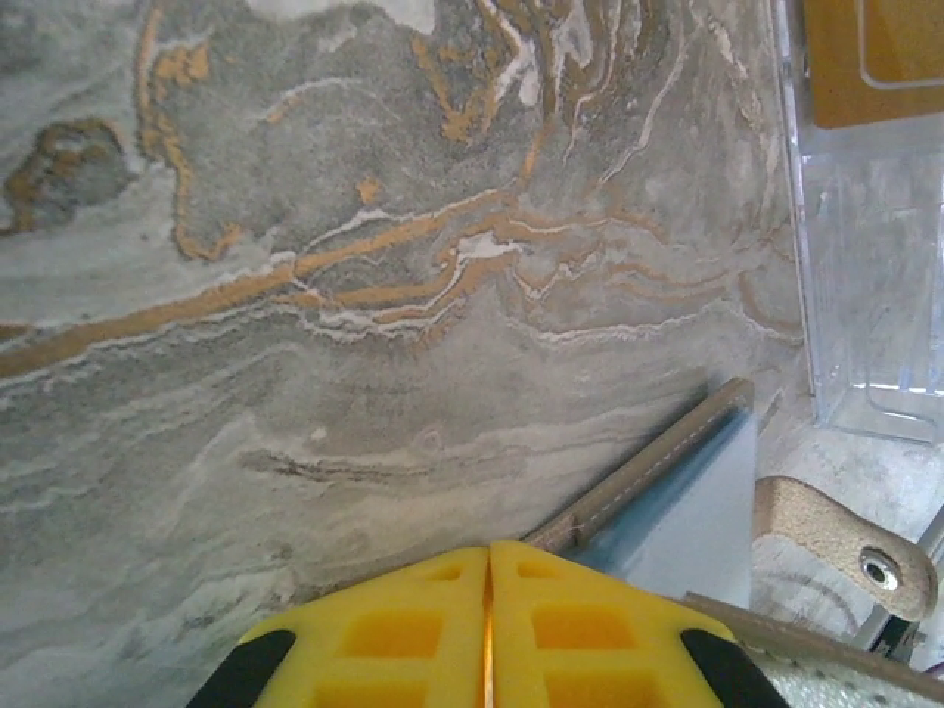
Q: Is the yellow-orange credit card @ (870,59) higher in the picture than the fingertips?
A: Yes.
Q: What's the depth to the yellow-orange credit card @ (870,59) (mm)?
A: ~115 millimeters.
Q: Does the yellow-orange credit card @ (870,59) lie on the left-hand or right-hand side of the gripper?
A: Right.
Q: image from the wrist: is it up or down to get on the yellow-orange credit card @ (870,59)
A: Up.
